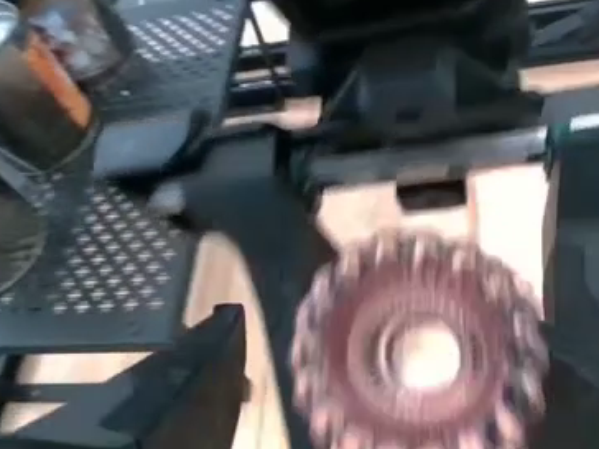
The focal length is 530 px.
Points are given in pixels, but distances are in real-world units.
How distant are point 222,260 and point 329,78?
0.360 metres

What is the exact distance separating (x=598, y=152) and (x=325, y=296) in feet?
0.222

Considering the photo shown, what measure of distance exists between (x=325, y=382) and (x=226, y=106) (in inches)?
13.13

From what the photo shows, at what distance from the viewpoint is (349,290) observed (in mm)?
82

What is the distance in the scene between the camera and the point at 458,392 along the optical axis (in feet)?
0.242

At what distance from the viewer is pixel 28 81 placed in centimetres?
34.7

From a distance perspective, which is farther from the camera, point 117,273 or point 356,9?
point 117,273

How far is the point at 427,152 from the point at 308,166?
0.033 metres

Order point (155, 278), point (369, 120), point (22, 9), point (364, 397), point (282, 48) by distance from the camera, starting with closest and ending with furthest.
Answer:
point (364, 397)
point (369, 120)
point (155, 278)
point (22, 9)
point (282, 48)

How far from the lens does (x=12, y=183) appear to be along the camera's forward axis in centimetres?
33.4

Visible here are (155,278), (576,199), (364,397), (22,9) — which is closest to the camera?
(364,397)

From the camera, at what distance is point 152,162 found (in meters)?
0.142

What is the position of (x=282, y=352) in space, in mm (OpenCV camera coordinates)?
(-4, 32, 131)

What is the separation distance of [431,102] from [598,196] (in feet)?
0.139

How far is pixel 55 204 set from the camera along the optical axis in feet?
1.207

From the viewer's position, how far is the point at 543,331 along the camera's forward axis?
8.8cm

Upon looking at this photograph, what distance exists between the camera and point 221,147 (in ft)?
0.470

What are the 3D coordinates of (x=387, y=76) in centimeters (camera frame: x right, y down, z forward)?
(2.1, -3.5, 12.5)

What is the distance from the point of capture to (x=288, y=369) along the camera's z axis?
0.422 feet

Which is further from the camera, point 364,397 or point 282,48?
point 282,48

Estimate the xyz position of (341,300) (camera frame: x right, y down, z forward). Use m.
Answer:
(0.007, 0.012, 0.082)

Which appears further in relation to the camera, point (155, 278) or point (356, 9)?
point (155, 278)
